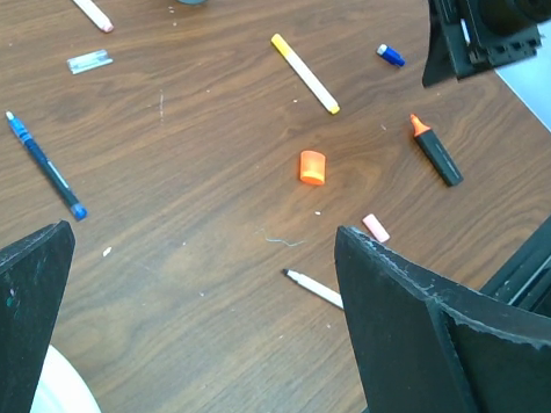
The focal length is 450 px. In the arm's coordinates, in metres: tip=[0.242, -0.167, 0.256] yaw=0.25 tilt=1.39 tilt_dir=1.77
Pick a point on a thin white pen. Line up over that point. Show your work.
Thin white pen: pixel (313, 82)
Where the gripper would land: (123, 349)
Gap right in the picture ~ 0.191 m
Gap up in the picture ~ 0.305 m
Picture right, in the arm's axes = (cos(yaw), sin(yaw)) = (cos(0.25), sin(0.25)) = (0.969, 0.247)
Picture up, in the arm's axes = (-sin(yaw), cos(yaw)) = (-0.247, 0.969)
Move = gap right * picture right + gap up * picture up = 0.191 * (0.969, 0.247) + 0.305 * (-0.247, 0.969) = (0.110, 0.343) m
Goal = tip + move = (0.242, -0.167) + (0.110, 0.343) = (0.352, 0.176) m
Length of the move = sqrt(0.110**2 + 0.343**2) = 0.360 m
Lined up to begin with (within 0.02 m)? 0.360 >= 0.02, so no
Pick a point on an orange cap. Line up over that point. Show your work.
Orange cap: pixel (310, 160)
Where the gripper would land: (123, 349)
Gap right in the picture ~ 0.171 m
Gap up in the picture ~ 0.191 m
Picture right, in the arm's axes = (cos(yaw), sin(yaw)) = (cos(0.25), sin(0.25)) = (0.969, 0.247)
Picture up, in the arm's axes = (-sin(yaw), cos(yaw)) = (-0.247, 0.969)
Move = gap right * picture right + gap up * picture up = 0.171 * (0.969, 0.247) + 0.191 * (-0.247, 0.969) = (0.119, 0.227) m
Goal = tip + move = (0.242, -0.167) + (0.119, 0.227) = (0.361, 0.060) m
Length of the move = sqrt(0.119**2 + 0.227**2) = 0.256 m
Lined up to begin with (within 0.02 m)? 0.256 >= 0.02, so no
